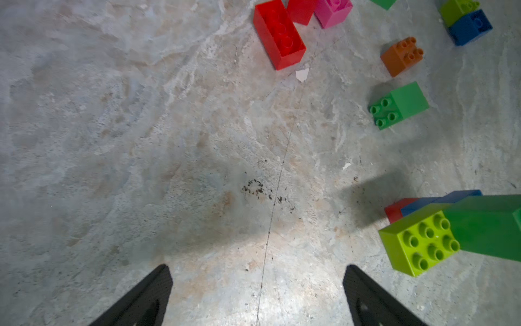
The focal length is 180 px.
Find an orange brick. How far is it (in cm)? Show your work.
Location: (402, 56)
Edge pixels: (394, 43), (409, 67)
Size in the image = √((409 − 394)² + (67 − 43)²) = 28 px
Actual size ≈ 3.4 cm
Distance = focal length × actual size / size in the image = 180 × 3.4 / 28 = 21.9 cm
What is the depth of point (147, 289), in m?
0.074
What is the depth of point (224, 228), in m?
0.174
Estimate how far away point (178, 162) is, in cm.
17.7
